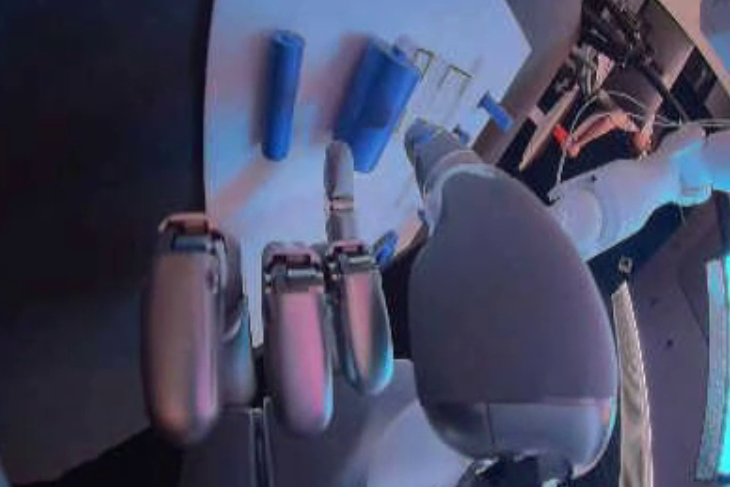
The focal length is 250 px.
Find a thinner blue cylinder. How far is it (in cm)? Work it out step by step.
Pixel: (279, 93)
Endpoints: (271, 160), (288, 32)
Span in the image = sqrt((288 - 271)^2 + (160 - 32)^2) = 129 px
Physical span ≈ 5.1 cm
Depth = focal length * physical span / span in the image = 250 * 5.1 / 129 = 9.9 cm
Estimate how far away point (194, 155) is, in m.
0.100
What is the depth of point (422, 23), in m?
0.146
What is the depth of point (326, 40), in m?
0.112
